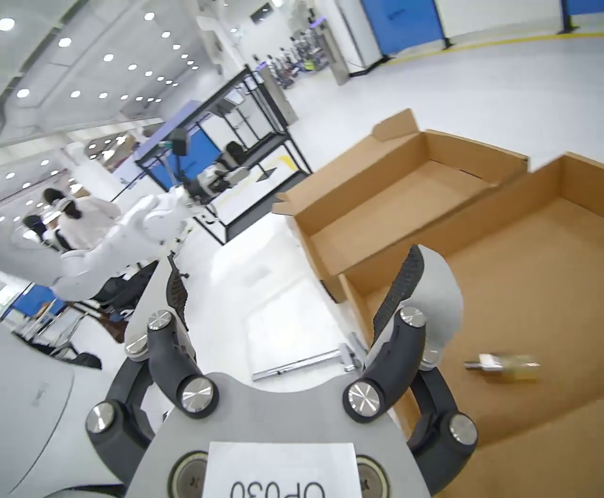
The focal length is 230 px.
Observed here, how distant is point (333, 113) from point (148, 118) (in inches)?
177.89

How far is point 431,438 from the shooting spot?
6.2 centimetres

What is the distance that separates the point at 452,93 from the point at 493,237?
2379 millimetres

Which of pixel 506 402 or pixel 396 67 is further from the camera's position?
pixel 396 67

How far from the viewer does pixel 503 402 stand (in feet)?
0.627

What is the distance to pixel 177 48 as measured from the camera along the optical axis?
4653 millimetres

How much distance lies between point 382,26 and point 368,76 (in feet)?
2.299

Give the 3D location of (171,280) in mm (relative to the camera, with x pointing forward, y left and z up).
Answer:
(101, 54, -18)

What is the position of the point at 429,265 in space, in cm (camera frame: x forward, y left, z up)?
(8.8, -5.4, -1.0)

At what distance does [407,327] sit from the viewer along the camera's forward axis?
0.073 meters

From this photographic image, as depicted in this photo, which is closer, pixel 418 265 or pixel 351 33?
pixel 418 265

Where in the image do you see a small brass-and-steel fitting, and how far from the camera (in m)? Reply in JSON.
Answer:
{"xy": [502, 367], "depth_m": 0.207}

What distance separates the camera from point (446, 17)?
2.495 meters

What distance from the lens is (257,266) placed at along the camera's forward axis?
0.582 meters

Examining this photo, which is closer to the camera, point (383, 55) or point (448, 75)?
point (448, 75)

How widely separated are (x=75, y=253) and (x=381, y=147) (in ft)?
2.648

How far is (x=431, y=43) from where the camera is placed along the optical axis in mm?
3054

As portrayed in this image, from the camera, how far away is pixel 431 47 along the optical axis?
299.6 cm
